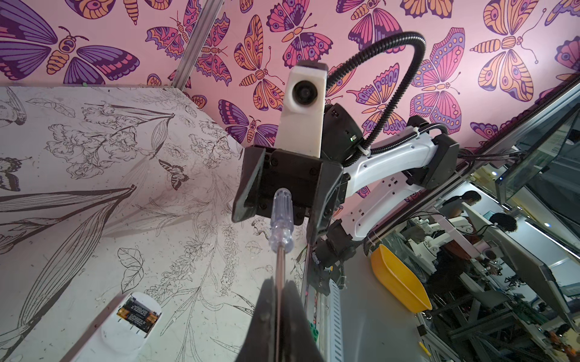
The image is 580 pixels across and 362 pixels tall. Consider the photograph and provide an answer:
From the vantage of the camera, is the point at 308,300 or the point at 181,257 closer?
the point at 181,257

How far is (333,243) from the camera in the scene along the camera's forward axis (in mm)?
550

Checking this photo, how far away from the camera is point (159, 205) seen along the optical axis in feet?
1.35

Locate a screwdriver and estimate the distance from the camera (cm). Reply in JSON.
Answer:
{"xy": [281, 219], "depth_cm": 13.6}

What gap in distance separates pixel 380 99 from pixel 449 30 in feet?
0.80

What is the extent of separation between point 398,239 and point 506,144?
76.6 centimetres

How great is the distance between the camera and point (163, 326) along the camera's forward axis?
0.29 meters

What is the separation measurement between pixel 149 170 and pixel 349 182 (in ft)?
1.39

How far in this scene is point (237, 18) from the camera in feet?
2.36

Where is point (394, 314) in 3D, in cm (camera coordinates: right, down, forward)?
(39.8, 44.0, 69.4)

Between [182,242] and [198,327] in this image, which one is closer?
[198,327]

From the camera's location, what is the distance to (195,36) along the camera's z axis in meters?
0.75

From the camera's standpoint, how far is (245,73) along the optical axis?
2.551 feet

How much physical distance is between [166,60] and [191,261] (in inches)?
26.69

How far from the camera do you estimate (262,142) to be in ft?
2.82

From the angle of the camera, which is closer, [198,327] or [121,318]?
[121,318]

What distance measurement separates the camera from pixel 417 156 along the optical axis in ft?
1.18

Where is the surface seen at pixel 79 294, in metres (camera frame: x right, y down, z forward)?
(-0.253, 0.141, 0.260)
